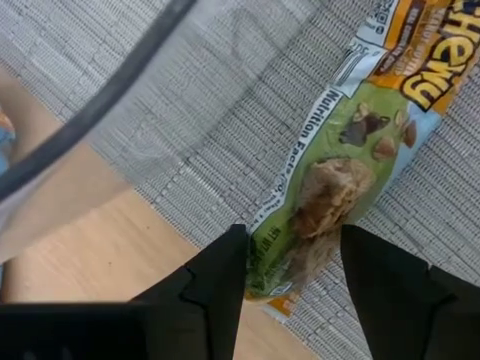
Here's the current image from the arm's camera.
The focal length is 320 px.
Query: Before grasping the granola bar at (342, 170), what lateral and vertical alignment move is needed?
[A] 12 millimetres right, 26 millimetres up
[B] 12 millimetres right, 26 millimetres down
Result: A
